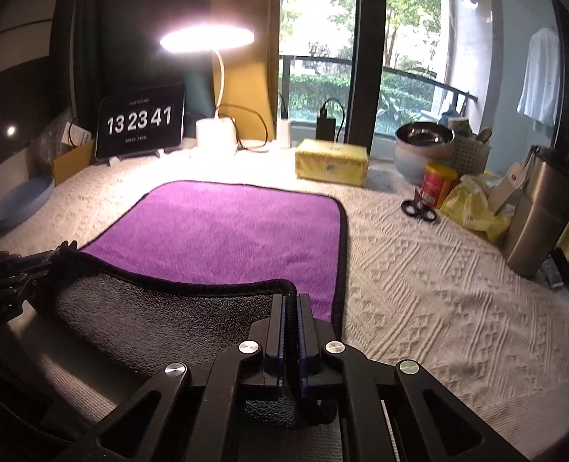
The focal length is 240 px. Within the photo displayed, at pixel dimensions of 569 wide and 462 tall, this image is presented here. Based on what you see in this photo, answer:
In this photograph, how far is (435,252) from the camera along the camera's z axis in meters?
0.243

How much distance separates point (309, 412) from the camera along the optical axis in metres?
0.094

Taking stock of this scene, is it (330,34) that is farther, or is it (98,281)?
(330,34)

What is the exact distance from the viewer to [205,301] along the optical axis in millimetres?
153

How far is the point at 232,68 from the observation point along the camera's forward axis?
0.417m

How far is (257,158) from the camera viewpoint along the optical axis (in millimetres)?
478

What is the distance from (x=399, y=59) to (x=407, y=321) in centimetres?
240.8

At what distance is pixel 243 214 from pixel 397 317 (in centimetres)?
20.8

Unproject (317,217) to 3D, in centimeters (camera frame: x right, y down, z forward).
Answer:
(4.0, -1.7, 29.2)

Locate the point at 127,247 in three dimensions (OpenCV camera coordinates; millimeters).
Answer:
(-180, 18, 231)

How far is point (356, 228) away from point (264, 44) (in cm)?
40.3

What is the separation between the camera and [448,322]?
0.163 metres

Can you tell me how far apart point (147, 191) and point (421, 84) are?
2.378 m

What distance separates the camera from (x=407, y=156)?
1.226 feet

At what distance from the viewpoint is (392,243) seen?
257mm

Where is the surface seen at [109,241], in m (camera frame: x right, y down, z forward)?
(-0.215, 0.012, 0.237)

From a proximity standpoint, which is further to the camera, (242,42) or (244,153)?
(244,153)

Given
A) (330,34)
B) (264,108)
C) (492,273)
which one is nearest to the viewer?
(492,273)

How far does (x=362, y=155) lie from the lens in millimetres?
366

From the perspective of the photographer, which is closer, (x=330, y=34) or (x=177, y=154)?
(x=177, y=154)

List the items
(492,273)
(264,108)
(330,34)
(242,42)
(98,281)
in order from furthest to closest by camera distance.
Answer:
(330,34)
(264,108)
(242,42)
(492,273)
(98,281)

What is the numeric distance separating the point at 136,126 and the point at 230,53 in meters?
0.287

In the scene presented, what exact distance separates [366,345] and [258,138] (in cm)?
49.2
